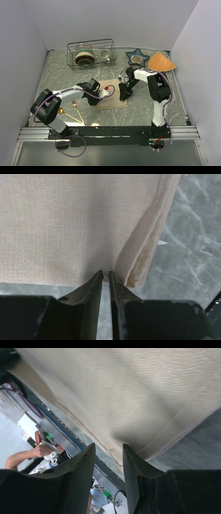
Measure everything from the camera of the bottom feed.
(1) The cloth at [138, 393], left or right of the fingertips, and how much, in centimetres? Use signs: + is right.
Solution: 2.3
